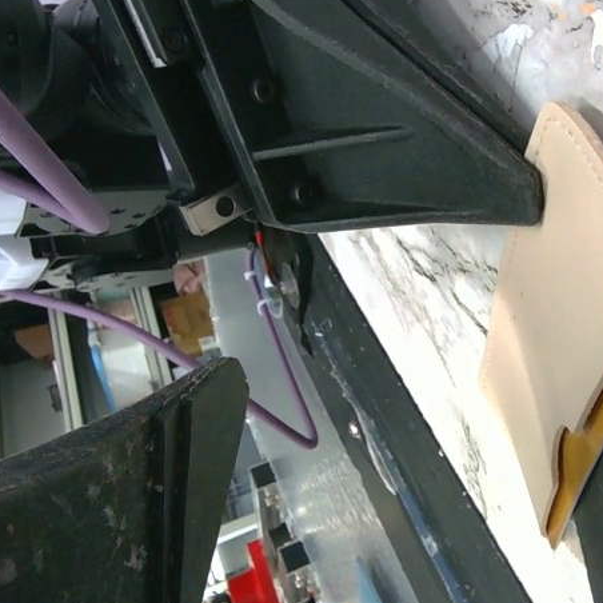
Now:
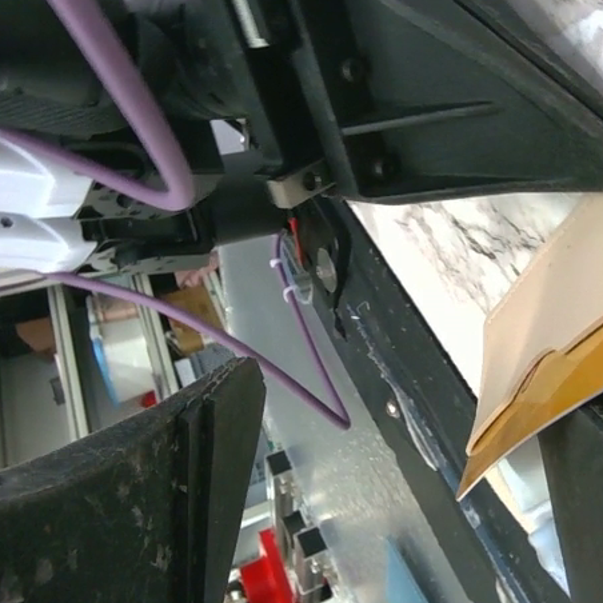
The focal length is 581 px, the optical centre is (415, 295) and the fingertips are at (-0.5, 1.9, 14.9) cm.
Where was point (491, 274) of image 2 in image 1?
[433, 297]
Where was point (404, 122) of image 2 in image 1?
[316, 146]
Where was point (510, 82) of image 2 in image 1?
[416, 107]
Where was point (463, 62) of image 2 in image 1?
[369, 85]
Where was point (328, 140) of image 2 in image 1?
[242, 164]
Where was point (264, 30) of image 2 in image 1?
[161, 49]
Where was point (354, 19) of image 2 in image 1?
[263, 37]
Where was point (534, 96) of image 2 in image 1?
[441, 123]
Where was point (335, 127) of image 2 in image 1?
[246, 151]
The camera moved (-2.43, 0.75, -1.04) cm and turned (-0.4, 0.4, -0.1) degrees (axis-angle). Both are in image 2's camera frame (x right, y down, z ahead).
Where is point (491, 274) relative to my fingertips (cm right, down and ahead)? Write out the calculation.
In image 1: (433, 297)
Lens distortion: small
Without the rotation = (433, 297) rotated by (0.4, -0.4, 0.1) degrees = (429, 293)
Shift in x = 429 − 491 = -62 px
Pixels from centre = 429 − 415 = 14 px
Depth = (focal length × move right − pixels from centre × move ahead) ÷ shift = (581 × (-2.43) − 14 × (-1.04)) ÷ (-62) = (-1411.83 − (-14.56)) ÷ (-62) = -1397.27 ÷ (-62) = 22.5 cm
Right of the camera = (x − centre x) × depth ÷ focal length = (491 − 415) × 22.5 ÷ 581 = 2.9 cm
Down from the camera = (y − centre y) × depth ÷ focal length = (274 − 295) × 22.5 ÷ 581 = -0.8 cm
From the fingertips = (right, down, depth) − fingertips = (2.9, -0.8, 22.5) − (-0.5, 1.9, 14.9) = (3.4, -2.7, 7.6) cm
Between the fingers? no
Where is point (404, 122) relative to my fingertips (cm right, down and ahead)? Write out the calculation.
In image 1: (316, 146)
Lens distortion: small
Without the rotation = (316, 146) rotated by (0.4, -0.4, 0.1) degrees = (312, 141)
Shift in x = 312 − 404 = -92 px
Pixels from centre = 312 − 415 = -103 px
Depth = (focal length × move right − pixels from centre × move ahead) ÷ shift = (581 × (-2.43) − (-103) × (-1.04)) ÷ (-92) = (-1411.83 − 107.12) ÷ (-92) = -1518.95 ÷ (-92) = 16.5 cm
Right of the camera = (x − centre x) × depth ÷ focal length = (404 − 415) × 16.5 ÷ 581 = -0.3 cm
Down from the camera = (y − centre y) × depth ÷ focal length = (122 − 295) × 16.5 ÷ 581 = -4.9 cm
From the fingertips = (right, down, depth) − fingertips = (-0.3, -4.9, 16.5) − (-0.5, 1.9, 14.9) = (0.2, -6.8, 1.6) cm
Between the fingers? no
